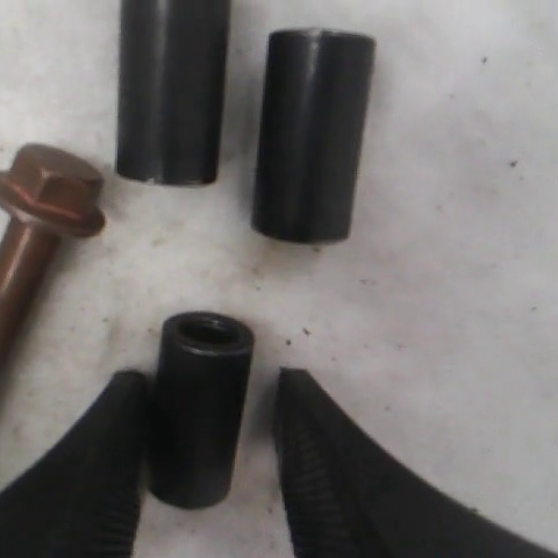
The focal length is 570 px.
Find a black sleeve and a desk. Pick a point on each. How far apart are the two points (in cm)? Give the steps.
Black sleeve: pixel (201, 424), depth ≈ 10.4 cm
Desk: pixel (456, 349), depth ≈ 12.3 cm
Gap across the image ≈ 5.5 cm
Depth gap = 12.3 - 10.4 = 1.9 cm
Distance = √(gap across the image² + depth gap²) = √(5.5² + 1.9²) = 5.8 cm
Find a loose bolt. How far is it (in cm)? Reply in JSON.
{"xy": [15, 314], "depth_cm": 10.3}
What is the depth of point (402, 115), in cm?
10.9
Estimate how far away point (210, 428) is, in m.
0.105
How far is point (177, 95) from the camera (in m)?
0.089
